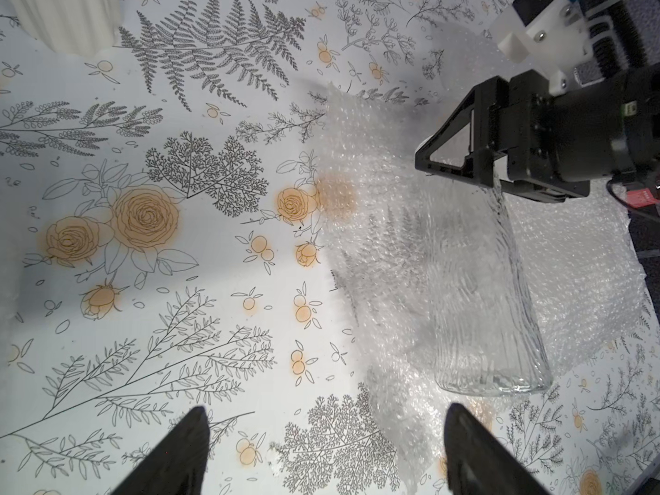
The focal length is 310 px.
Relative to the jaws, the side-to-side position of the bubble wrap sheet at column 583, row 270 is 30.2 cm right.
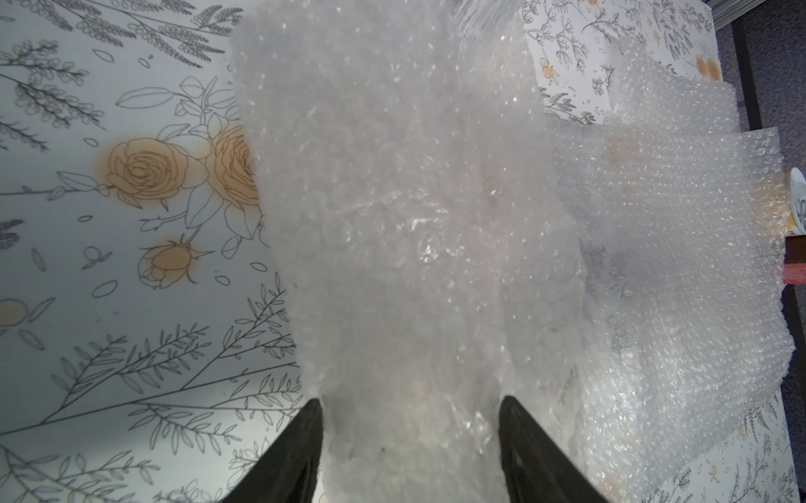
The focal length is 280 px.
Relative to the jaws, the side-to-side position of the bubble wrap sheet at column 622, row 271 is 19.2 cm right.
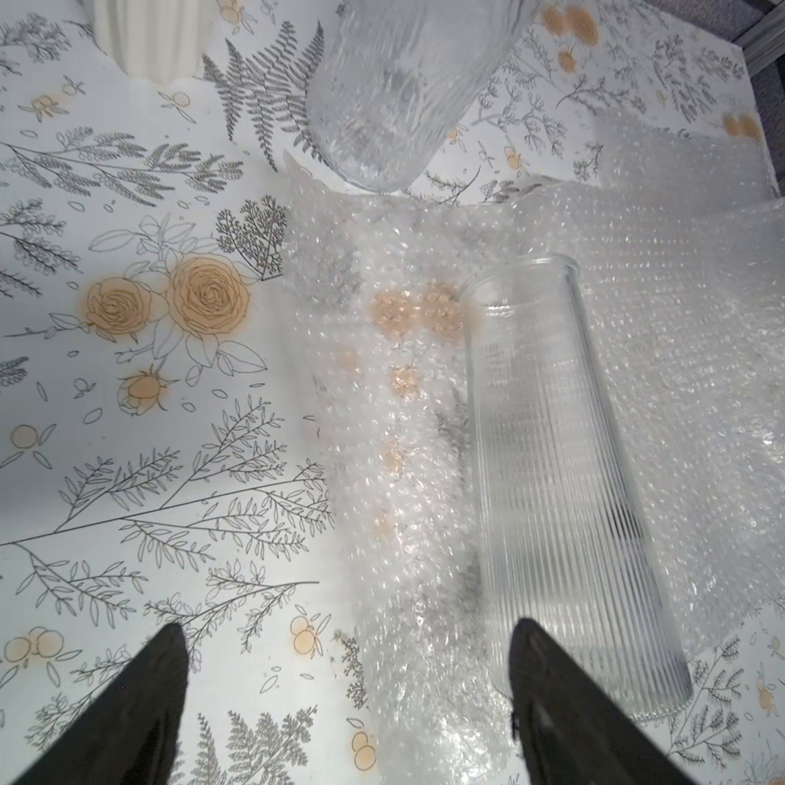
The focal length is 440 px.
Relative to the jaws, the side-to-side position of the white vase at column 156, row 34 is 8.8 cm left.
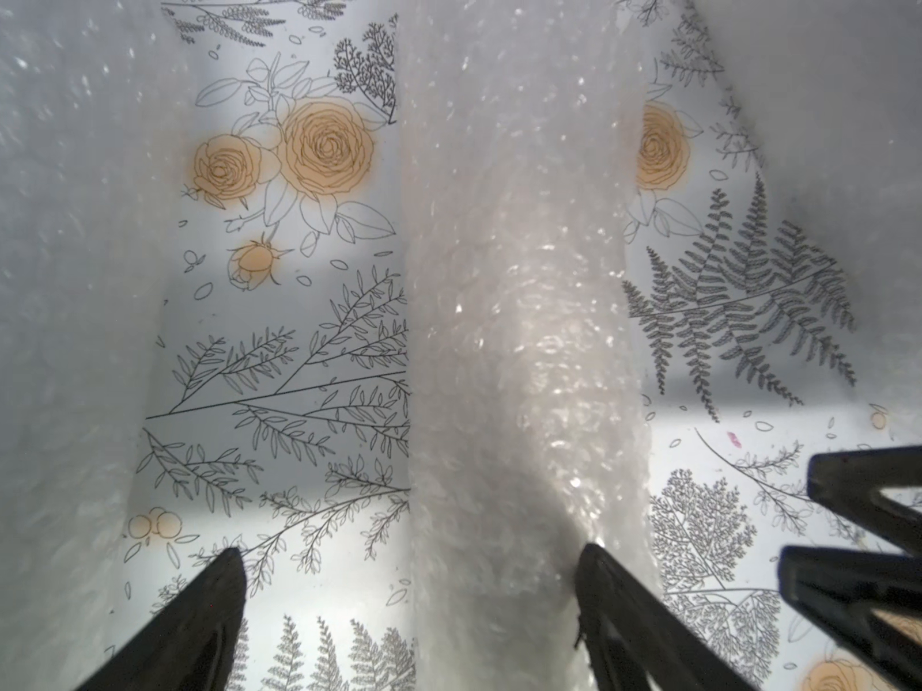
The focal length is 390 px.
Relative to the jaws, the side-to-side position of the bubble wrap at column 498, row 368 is 2.4 cm right.
